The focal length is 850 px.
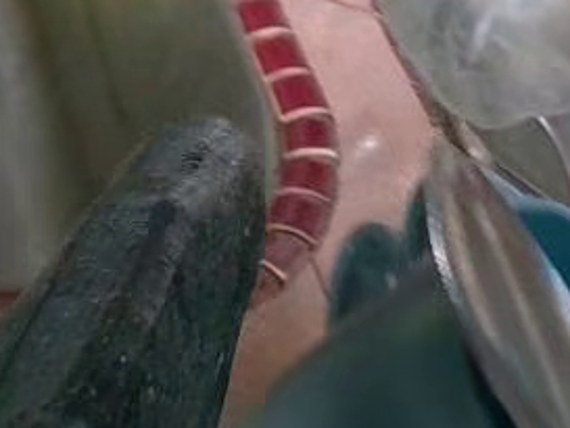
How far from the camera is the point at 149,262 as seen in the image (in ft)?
0.24

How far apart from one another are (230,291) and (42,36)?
35.3 centimetres

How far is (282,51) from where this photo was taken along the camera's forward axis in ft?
1.02

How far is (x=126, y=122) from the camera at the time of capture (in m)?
0.36

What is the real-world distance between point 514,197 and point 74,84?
11.51 inches

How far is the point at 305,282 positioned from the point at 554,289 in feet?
0.42

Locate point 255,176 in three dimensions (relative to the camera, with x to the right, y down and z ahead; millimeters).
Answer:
(-3, -5, 100)

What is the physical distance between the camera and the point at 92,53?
0.39m

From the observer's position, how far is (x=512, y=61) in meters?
0.63

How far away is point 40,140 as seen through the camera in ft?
1.31

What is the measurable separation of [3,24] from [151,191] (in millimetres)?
375

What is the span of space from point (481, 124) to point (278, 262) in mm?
425

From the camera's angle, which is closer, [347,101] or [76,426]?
[76,426]

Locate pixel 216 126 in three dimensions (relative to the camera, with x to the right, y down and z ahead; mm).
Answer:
(-8, -10, 100)

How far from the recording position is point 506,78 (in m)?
0.63

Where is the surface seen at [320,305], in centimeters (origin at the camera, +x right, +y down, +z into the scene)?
(1.1, 2.6, 24.5)

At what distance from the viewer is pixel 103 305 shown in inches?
2.67

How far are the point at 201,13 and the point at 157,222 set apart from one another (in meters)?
0.27

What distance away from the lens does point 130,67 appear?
36.4cm
